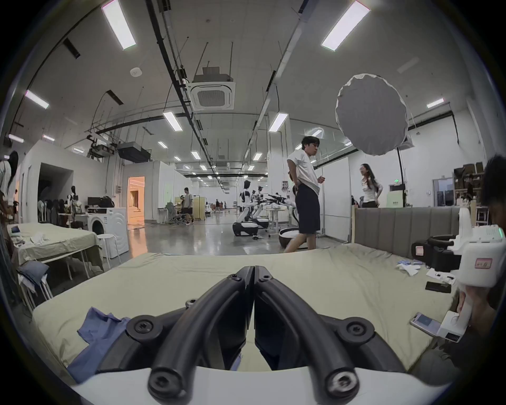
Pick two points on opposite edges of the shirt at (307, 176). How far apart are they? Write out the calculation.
Real span ≈ 60.5 cm
Endpoints: (294, 150), (317, 194)
Span in pixels = √((317 − 294)² + (194 − 150)²) = 50 px
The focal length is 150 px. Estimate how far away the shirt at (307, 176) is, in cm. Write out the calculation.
Distance from the camera = focal length × real span / span in pixels = 150 × 60.5 / 50 = 181.5 cm
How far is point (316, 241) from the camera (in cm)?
315.9
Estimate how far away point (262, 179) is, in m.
8.62
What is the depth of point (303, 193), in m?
1.73
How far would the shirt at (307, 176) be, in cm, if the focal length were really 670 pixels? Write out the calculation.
Distance from the camera = focal length × real span / span in pixels = 670 × 60.5 / 50 = 810.7 cm
